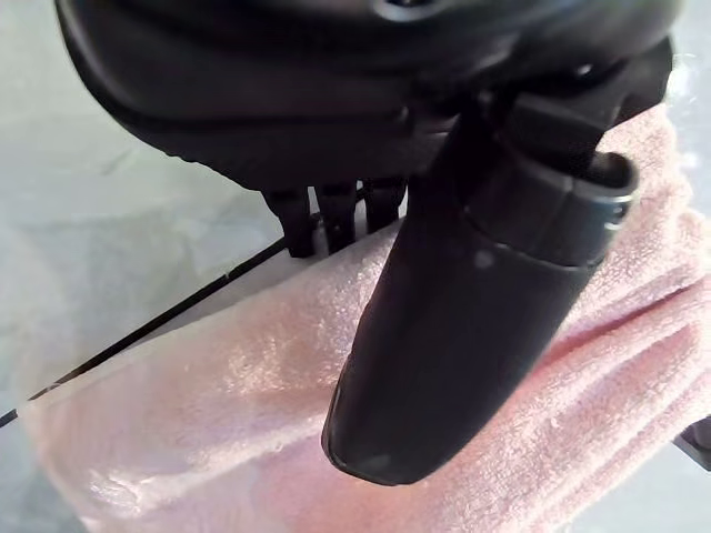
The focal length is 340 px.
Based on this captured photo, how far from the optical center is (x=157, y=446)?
0.457ft

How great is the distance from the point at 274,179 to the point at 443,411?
6.4cm

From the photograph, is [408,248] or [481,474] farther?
[481,474]

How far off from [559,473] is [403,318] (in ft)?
0.372

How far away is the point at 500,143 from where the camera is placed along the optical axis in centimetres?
5.0

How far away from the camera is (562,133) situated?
4.8 centimetres

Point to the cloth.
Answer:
(223, 412)

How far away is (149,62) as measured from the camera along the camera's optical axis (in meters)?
0.048

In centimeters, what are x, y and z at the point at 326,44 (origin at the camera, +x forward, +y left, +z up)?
(4.6, 0.6, 3.2)

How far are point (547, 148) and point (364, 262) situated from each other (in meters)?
0.072

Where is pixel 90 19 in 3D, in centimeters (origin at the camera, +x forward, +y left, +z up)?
(4.1, 3.5, 3.3)

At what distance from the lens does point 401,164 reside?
0.245ft

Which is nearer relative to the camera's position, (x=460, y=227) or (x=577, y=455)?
(x=460, y=227)

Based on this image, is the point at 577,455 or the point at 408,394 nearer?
the point at 408,394

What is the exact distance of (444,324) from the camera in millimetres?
62

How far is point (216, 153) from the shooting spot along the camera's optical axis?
69 mm

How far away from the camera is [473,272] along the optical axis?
0.058m

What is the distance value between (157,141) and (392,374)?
0.064 metres
